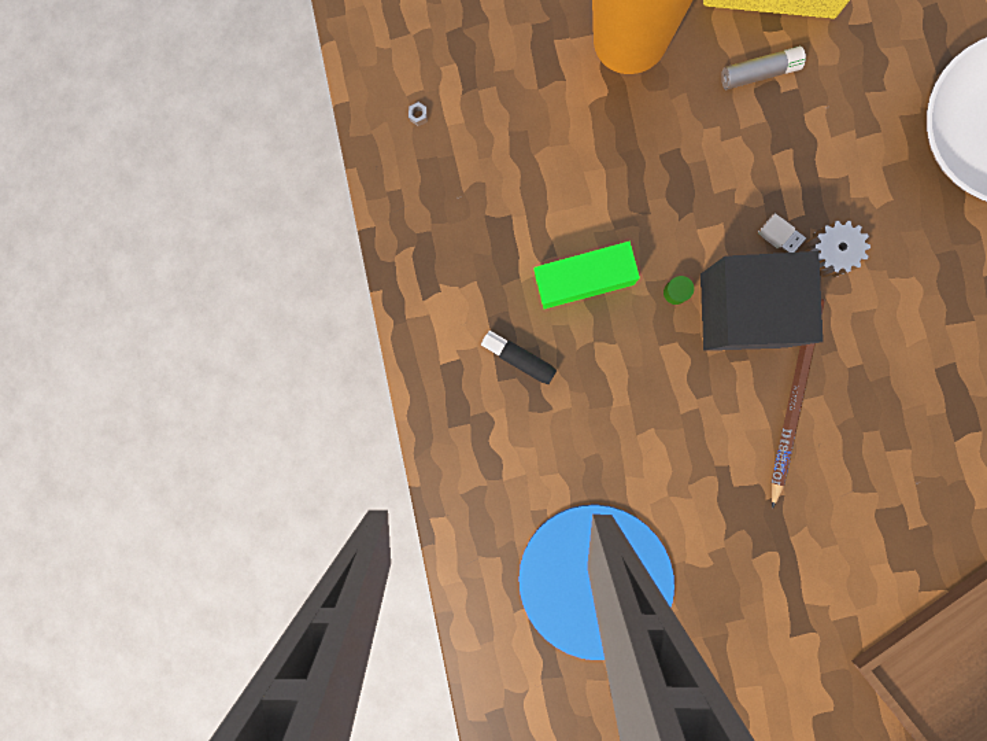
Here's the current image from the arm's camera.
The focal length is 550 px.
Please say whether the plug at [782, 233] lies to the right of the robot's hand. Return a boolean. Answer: true
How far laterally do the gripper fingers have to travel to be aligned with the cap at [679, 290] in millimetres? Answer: 122 mm to the right
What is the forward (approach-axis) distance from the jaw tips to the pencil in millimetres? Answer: approximately 248 mm
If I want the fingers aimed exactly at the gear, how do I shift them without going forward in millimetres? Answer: 227 mm to the right, then 5 mm up
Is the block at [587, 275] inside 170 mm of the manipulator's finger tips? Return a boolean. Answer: false
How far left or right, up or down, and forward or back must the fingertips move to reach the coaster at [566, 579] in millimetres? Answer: 50 mm to the right, then 209 mm down, then 220 mm forward
